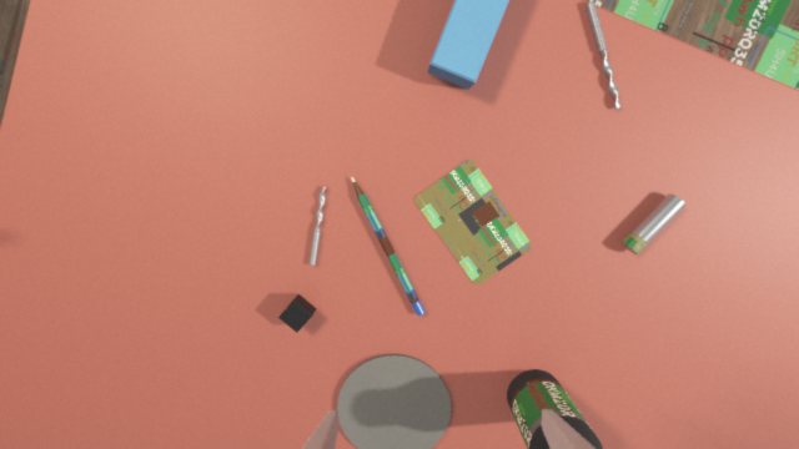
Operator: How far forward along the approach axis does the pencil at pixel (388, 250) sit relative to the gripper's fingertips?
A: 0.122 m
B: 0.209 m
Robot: B
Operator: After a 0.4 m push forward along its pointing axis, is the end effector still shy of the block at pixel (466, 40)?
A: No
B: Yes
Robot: A
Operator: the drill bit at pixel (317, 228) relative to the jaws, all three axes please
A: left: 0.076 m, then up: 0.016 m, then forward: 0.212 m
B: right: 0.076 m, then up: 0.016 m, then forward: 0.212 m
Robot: A
